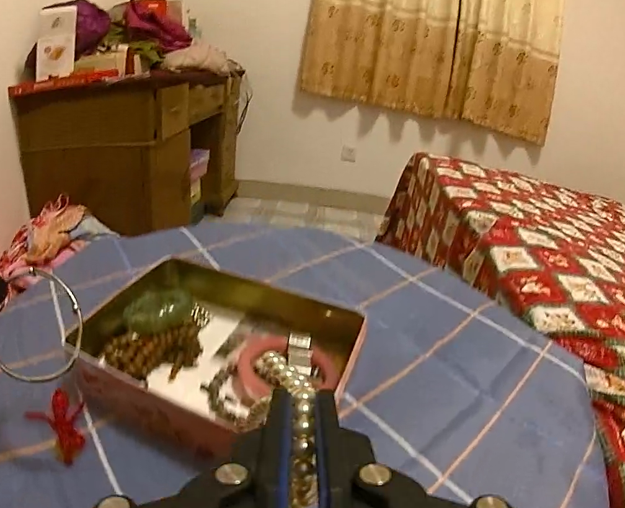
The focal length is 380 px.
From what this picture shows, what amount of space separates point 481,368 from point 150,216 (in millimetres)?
1120

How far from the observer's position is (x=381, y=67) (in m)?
1.900

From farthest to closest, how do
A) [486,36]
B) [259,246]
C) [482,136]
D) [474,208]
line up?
[482,136], [486,36], [474,208], [259,246]

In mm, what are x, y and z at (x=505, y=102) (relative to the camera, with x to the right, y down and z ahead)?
(1128, -922, 1912)

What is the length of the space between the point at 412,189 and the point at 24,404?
1314 millimetres

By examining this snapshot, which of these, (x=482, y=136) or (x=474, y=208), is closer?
(x=474, y=208)

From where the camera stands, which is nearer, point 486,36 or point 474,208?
point 474,208

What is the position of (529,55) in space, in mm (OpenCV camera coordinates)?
(1271, -1214, 1757)

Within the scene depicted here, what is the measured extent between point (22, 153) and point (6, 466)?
1348 millimetres

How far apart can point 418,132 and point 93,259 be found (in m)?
2.079

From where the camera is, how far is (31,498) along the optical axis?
15.2 centimetres

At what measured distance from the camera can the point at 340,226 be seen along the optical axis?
2128 mm

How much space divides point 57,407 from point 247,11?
7.314 ft

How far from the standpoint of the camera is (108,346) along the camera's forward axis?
27.1 cm

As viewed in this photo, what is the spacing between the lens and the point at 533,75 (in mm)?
1809

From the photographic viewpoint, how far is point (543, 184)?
1.281 meters

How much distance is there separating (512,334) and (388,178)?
2026 mm

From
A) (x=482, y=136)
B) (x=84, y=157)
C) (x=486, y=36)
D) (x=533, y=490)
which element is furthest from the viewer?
(x=482, y=136)

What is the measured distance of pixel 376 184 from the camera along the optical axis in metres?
2.305

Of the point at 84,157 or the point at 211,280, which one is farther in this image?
the point at 84,157

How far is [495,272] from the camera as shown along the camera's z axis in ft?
1.910

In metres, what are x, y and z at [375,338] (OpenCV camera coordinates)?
(0.059, 0.079, 0.348)

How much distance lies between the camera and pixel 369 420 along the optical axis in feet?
0.857
